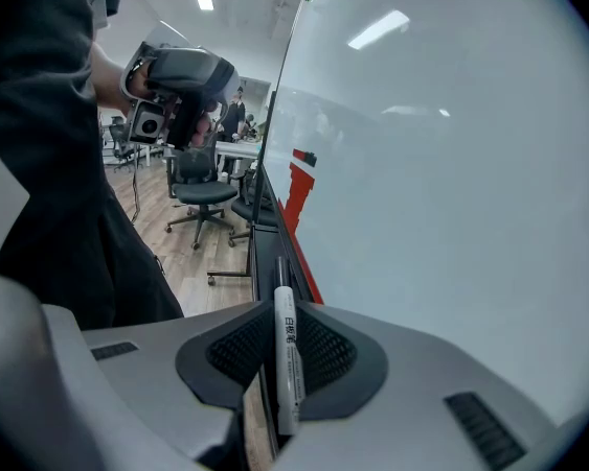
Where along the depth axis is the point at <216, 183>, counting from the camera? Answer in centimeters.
The depth is 139.9 centimeters.
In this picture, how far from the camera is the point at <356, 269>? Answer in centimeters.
That's 9.3 centimeters.
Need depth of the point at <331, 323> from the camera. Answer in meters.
Roughly 0.079 meters from the viewpoint.
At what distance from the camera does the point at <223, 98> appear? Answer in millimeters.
Around 92 millimeters.
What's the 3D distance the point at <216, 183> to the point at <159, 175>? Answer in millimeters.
Straight line: 2078 millimeters.
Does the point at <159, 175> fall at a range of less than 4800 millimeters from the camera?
Yep.
